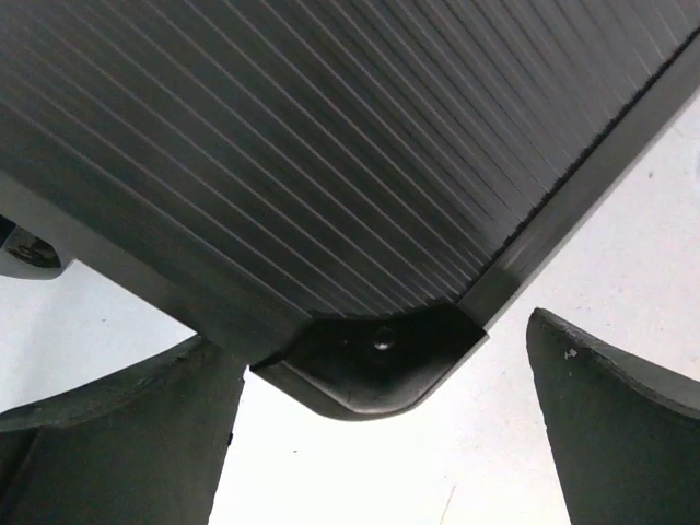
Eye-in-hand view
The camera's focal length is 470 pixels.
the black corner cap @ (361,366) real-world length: 2 in.
